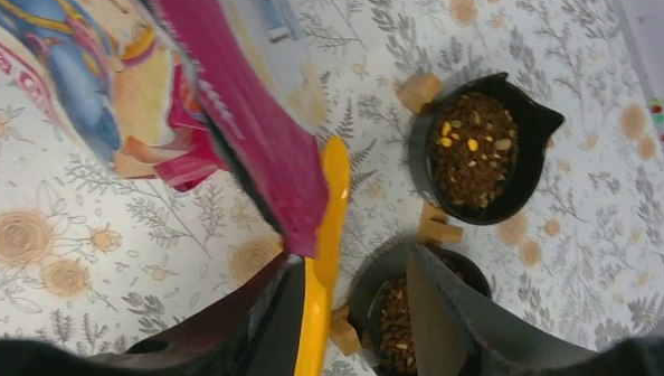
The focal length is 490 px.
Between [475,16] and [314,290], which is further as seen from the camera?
[475,16]

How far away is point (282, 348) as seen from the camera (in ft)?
0.35

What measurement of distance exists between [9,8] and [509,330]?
0.24 metres

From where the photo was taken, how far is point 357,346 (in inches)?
15.73

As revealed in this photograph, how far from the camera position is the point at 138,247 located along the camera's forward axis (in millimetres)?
380

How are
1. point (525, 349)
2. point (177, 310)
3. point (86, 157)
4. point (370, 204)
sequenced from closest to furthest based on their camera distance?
1. point (525, 349)
2. point (86, 157)
3. point (177, 310)
4. point (370, 204)

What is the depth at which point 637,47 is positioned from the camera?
0.54 m

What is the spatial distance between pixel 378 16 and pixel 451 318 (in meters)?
0.38

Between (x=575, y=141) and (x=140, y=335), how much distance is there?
467mm

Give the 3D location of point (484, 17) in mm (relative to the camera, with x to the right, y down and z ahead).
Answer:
(148, -165, 462)

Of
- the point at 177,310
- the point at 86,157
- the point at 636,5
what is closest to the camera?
the point at 86,157

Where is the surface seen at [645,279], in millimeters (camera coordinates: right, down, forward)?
(389, 113, 574)

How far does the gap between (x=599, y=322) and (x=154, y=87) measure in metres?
0.57

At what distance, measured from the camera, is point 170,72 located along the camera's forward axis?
166mm

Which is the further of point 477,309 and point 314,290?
point 314,290

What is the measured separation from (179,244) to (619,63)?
500mm

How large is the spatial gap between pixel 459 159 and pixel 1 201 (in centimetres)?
35.6

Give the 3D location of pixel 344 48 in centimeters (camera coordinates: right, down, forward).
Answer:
(1.2, -12.0, 41.9)

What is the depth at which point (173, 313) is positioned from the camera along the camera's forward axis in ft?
1.29

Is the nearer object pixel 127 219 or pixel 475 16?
pixel 127 219

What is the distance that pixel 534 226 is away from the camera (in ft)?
1.66

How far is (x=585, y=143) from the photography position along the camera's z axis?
520 millimetres

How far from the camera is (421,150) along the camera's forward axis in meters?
0.40
